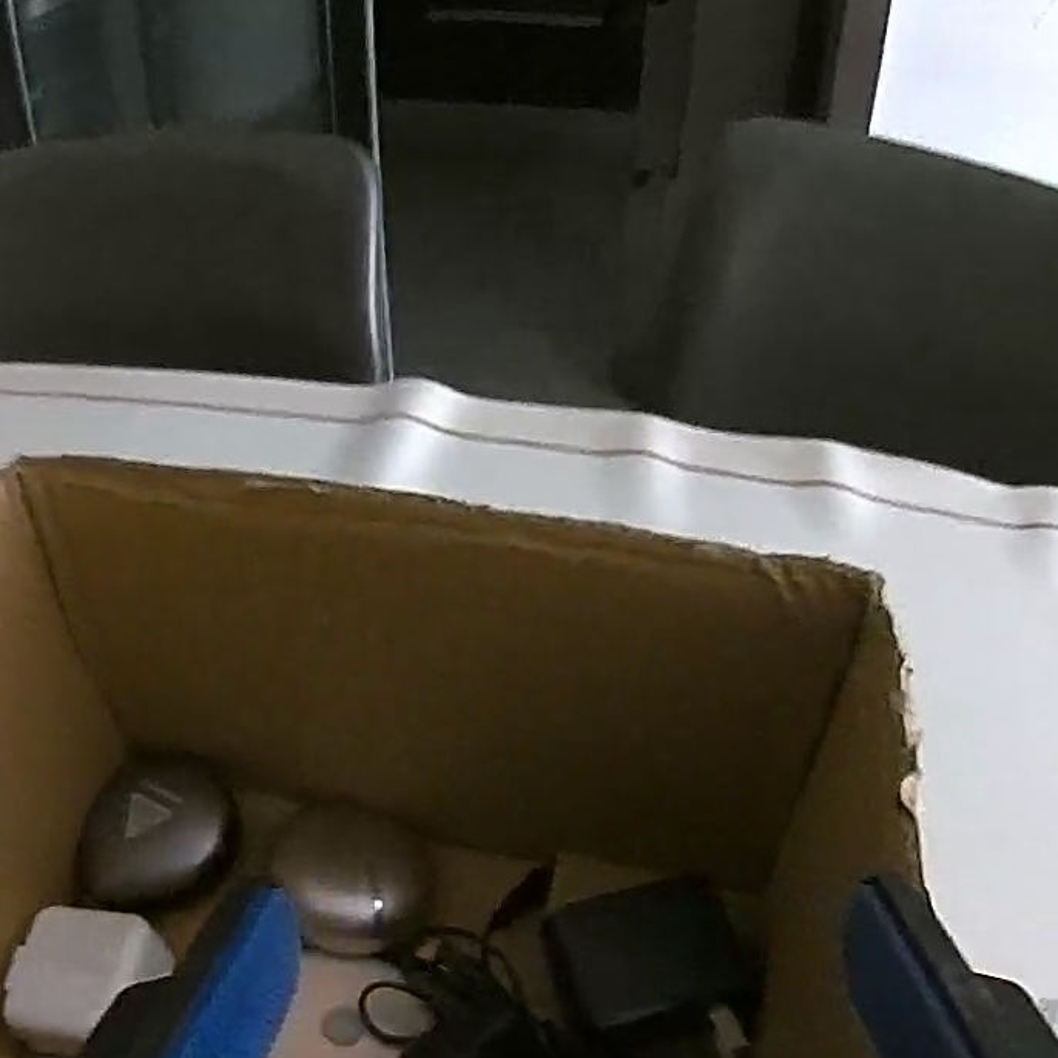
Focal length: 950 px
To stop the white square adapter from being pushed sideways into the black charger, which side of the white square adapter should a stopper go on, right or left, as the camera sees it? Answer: right
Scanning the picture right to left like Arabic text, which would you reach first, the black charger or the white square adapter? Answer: the black charger
